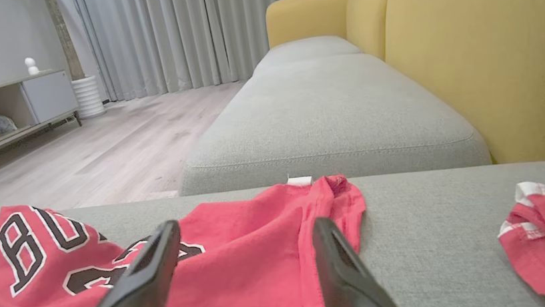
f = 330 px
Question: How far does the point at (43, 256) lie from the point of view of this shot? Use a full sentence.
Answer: The distance between the lens and the point at (43, 256) is 19.8 cm.

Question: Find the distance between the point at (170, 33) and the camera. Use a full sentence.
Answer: The range from the camera to the point at (170, 33) is 352.0 cm.

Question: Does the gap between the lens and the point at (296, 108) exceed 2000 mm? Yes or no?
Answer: no

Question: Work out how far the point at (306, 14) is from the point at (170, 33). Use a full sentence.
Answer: A string stretched from the point at (306, 14) to the point at (170, 33) would measure 155.7 cm.

